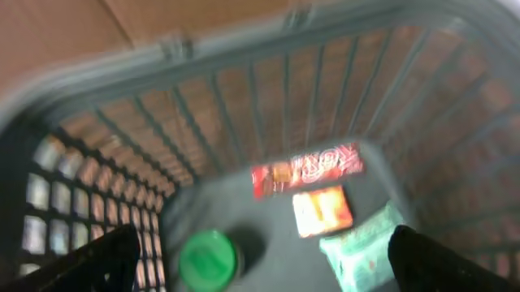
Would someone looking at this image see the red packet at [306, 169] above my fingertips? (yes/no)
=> Yes.
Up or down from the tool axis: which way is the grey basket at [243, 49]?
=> For pointing at the grey basket at [243, 49], the required vertical shift in gripper coordinates is up.
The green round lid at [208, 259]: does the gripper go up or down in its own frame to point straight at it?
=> In the gripper frame, pointing straight at the green round lid at [208, 259] requires the gripper to move down.
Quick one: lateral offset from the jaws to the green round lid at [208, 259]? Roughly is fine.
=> I need to move sideways to line up with the green round lid at [208, 259], and the move is 6 cm to the left.
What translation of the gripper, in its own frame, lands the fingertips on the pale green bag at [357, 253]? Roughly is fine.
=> The hand-frame displacement from the fingertips to the pale green bag at [357, 253] is 12 cm to the right, 20 cm down and 17 cm forward.
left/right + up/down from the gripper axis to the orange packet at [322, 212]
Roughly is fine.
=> Aligning the claw with the orange packet at [322, 212] in the end effector's frame takes 8 cm to the right and 17 cm down.
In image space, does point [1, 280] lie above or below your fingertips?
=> In the photo, point [1, 280] is below the fingertips.
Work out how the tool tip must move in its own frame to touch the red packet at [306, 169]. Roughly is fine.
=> The hand-frame displacement from the fingertips to the red packet at [306, 169] is 7 cm to the right, 14 cm down and 28 cm forward.
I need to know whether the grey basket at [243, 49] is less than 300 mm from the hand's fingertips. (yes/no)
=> yes
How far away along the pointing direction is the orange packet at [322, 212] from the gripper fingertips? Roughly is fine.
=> Only counting the approach direction, the orange packet at [322, 212] is forward of the fingertip plane by 22 cm.
